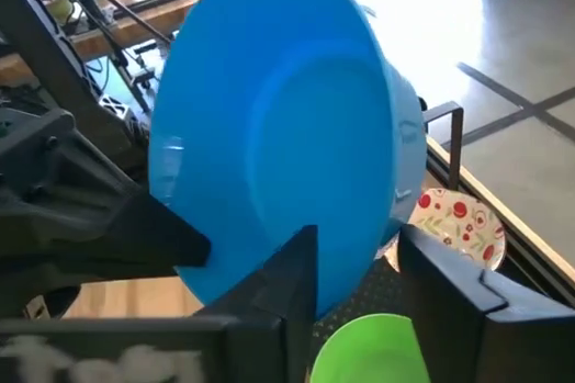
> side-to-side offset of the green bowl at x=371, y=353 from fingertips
2.5 centimetres to the right
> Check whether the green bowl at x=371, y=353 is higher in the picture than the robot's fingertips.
no
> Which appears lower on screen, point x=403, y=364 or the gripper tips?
point x=403, y=364
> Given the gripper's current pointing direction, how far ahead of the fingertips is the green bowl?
approx. 15.2 centimetres
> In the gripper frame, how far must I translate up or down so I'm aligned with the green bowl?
20.1 centimetres down
